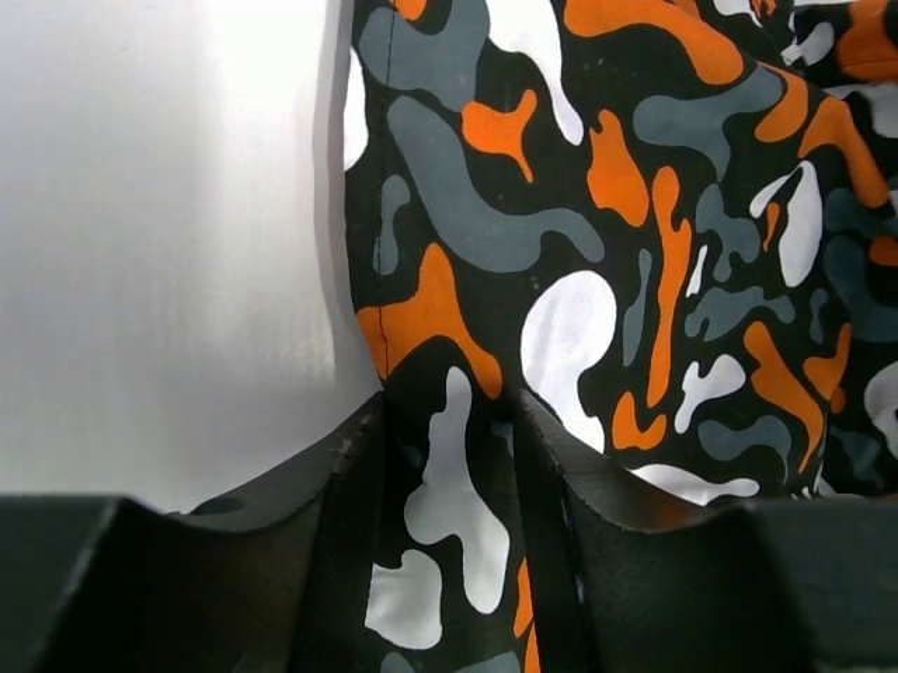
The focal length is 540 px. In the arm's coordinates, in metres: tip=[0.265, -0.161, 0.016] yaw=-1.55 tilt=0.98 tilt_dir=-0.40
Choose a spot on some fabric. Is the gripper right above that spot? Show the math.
Fabric: at (622, 211)
Spot straight below the gripper: (441, 404)
Gap right in the picture ≈ 0.053 m
Gap up in the picture ≈ 0.056 m
Picture right, in the arm's axes = (cos(yaw), sin(yaw)) = (cos(-1.55), sin(-1.55)) = (0.021, -1.000)
Picture up, in the arm's axes = (-sin(yaw), cos(yaw)) = (1.000, 0.021)
Move = gap right × picture right + gap up × picture up = 0.053 × (0.021, -1.000) + 0.056 × (1.000, 0.021) = (0.057, -0.052) m
Target = tip + move = (0.265, -0.161) + (0.057, -0.052) = (0.322, -0.213) m
Distance to move = √(0.057² + (-0.052)²) = 0.077 m
Lined up (within 0.02 m)? 0.077 ≥ 0.02, so no
